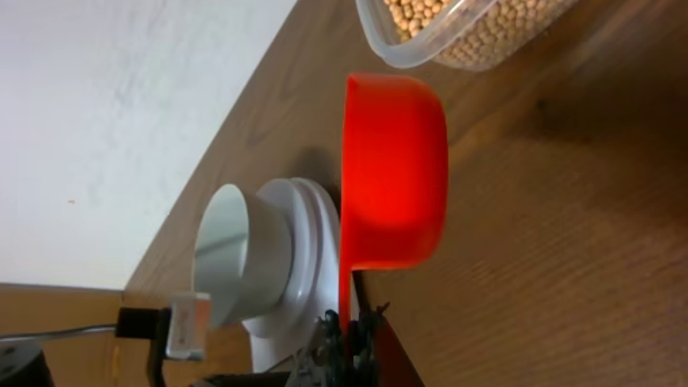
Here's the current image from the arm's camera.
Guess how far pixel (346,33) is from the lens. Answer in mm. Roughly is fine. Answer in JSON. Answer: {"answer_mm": 434}
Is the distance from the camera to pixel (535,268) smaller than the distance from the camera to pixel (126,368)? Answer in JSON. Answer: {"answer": true}
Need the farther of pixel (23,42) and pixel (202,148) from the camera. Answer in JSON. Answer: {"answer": "pixel (202,148)"}
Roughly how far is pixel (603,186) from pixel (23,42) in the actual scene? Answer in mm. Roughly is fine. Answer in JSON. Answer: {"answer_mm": 619}
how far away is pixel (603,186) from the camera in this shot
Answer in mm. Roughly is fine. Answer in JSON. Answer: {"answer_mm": 209}
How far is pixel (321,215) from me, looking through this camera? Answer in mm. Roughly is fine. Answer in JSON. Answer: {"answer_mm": 361}
